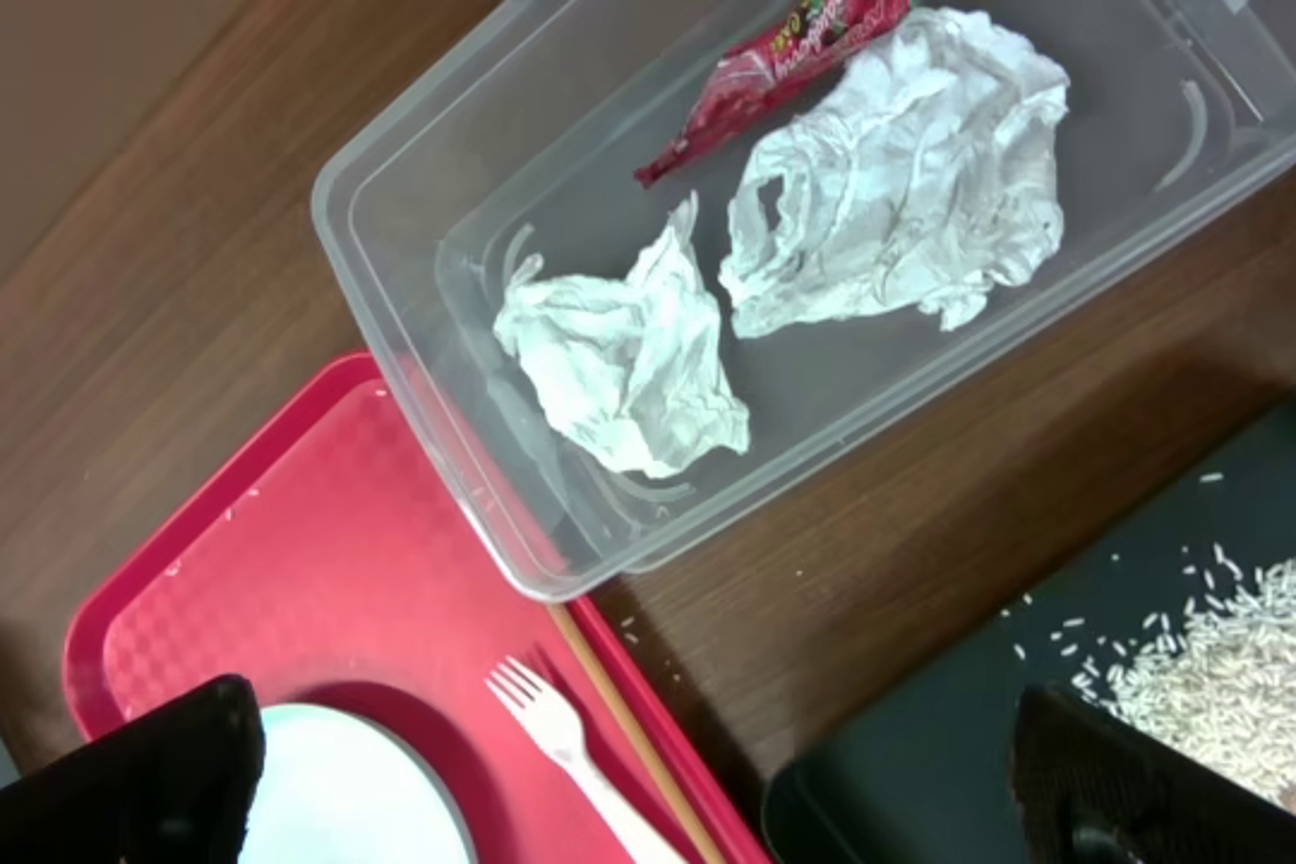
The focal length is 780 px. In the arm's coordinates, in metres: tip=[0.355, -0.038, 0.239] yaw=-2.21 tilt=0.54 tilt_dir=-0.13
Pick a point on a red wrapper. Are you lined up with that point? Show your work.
Red wrapper: pixel (766, 70)
Spot straight below the gripper: (799, 535)
Offset right in the image ≈ -0.011 m
Offset up in the image ≈ 0.190 m
Image right, in the arm's axes = (cos(yaw), sin(yaw)) = (cos(-2.21), sin(-2.21)) = (-0.597, -0.803)
Image up, in the arm's axes = (-sin(yaw), cos(yaw)) = (0.803, -0.597)
Move = offset right * image right + offset up * image up = -0.011 * (-0.597, -0.803) + 0.190 * (0.803, -0.597) = (0.159, -0.105) m
New position = tip + move = (0.355, -0.038) + (0.159, -0.105) = (0.514, -0.143) m
Distance to move = sqrt(0.159^2 + (-0.105)^2) = 0.191 m
Lined up (within 0.02 m)? 0.191 >= 0.02, so no
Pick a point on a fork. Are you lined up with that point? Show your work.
Fork: pixel (536, 704)
Spot straight below the gripper: (799, 535)
Offset right in the image ≈ -0.120 m
Offset up in the image ≈ -0.083 m
Image right, in the arm's axes = (cos(yaw), sin(yaw)) = (cos(-2.21), sin(-2.21)) = (-0.597, -0.803)
Image up, in the arm's axes = (-sin(yaw), cos(yaw)) = (0.803, -0.597)
Move = offset right * image right + offset up * image up = -0.120 * (-0.597, -0.803) + (-0.083) * (0.803, -0.597) = (0.005, 0.146) m
New position = tip + move = (0.355, -0.038) + (0.005, 0.146) = (0.360, 0.108) m
Distance to move = sqrt(0.005^2 + 0.146^2) = 0.146 m
Lined up (within 0.02 m)? 0.146 >= 0.02, so no
